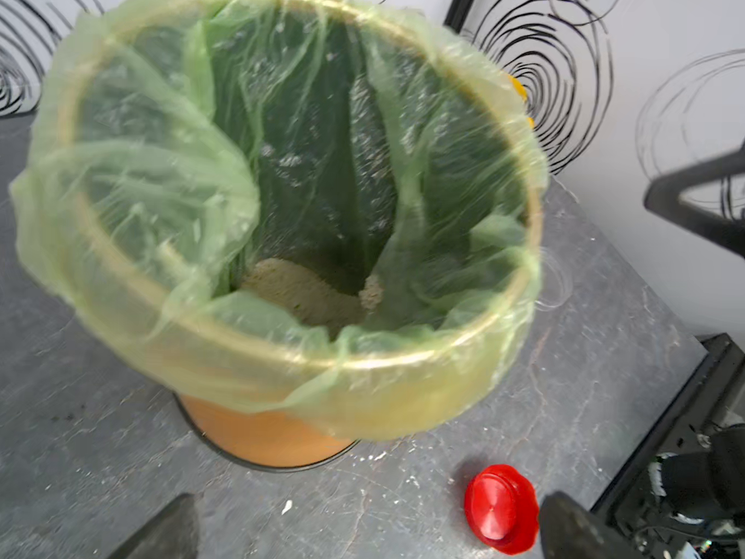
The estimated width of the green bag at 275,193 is 21 centimeters.
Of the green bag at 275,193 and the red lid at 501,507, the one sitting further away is the red lid.
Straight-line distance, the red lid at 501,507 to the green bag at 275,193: 36 centimeters.
